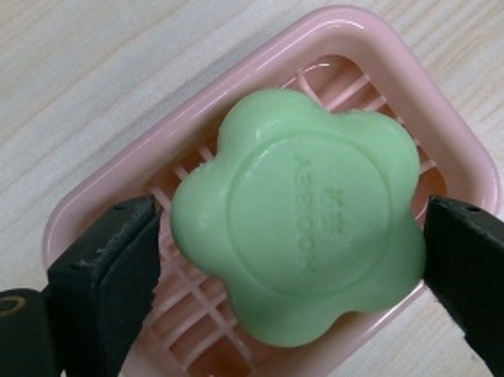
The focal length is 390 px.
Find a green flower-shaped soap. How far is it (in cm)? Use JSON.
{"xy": [294, 226], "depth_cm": 7.5}
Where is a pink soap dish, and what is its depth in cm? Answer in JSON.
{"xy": [383, 80], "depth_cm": 12.0}
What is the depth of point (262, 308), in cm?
9.2
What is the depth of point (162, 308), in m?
0.127
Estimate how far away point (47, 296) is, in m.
0.066
